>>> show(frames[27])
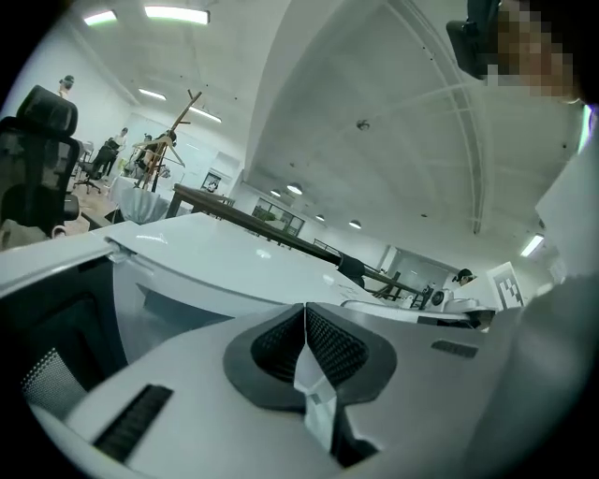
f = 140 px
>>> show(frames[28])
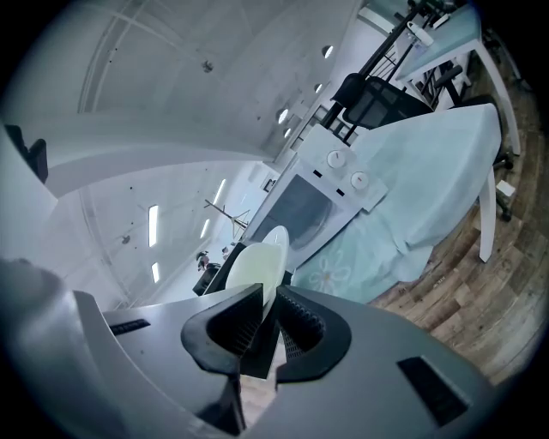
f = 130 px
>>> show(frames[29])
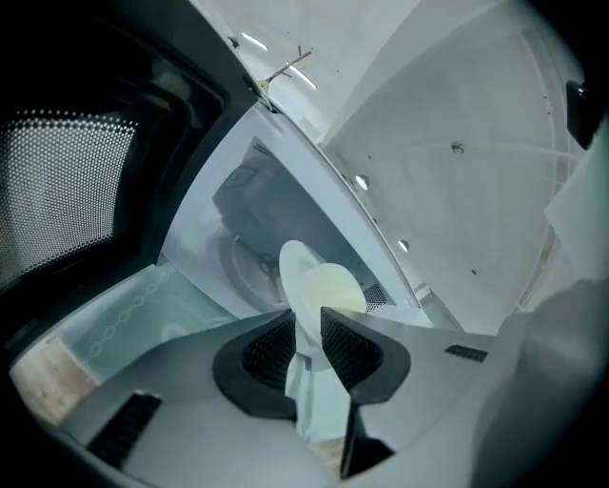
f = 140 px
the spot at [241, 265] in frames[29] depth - 0.24 metres.
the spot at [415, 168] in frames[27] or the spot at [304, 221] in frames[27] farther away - The spot at [304, 221] in frames[27].
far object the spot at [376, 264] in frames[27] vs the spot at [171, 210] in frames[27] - The spot at [376, 264] in frames[27].
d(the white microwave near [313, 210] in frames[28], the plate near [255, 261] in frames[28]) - 0.29 metres.
